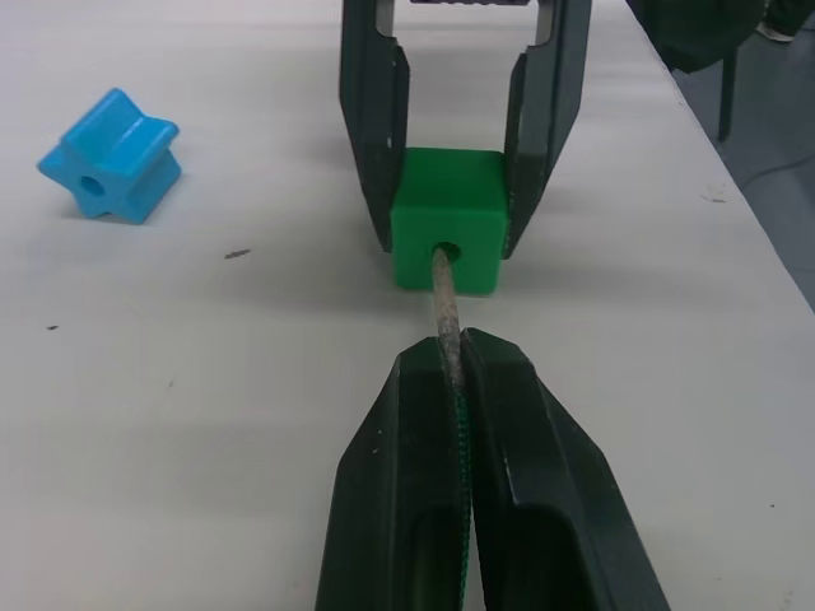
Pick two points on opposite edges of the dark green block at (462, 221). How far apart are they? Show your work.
Real span ≈ 2.7 cm
Edge pixels: (389, 218), (506, 224)
Apparent span = √((506 - 389)² + (224 - 218)²) = 117 px
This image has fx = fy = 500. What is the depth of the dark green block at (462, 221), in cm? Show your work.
Depth = focal length × real span / apparent span = 500 × 2.7 / 117 = 11.5 cm
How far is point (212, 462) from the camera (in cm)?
10.5
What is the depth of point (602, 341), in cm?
12.5
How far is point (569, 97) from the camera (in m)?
0.12
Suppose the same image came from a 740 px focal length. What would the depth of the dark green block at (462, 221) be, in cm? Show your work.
Depth = focal length × real span / apparent span = 740 × 2.7 / 117 = 17.1 cm
